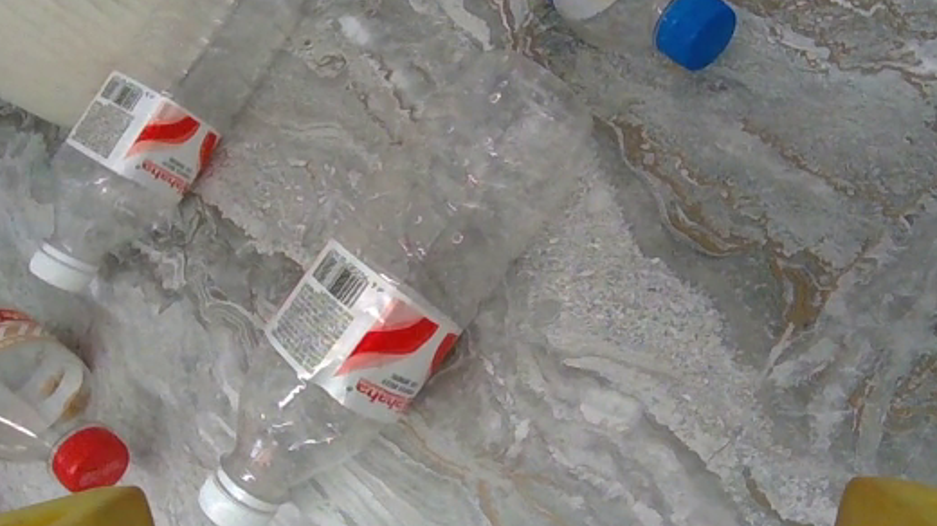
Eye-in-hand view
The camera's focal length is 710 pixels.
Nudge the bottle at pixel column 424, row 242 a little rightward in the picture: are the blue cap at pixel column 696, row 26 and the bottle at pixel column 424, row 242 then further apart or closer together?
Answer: closer together
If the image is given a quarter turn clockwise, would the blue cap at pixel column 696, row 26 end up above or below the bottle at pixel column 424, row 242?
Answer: below
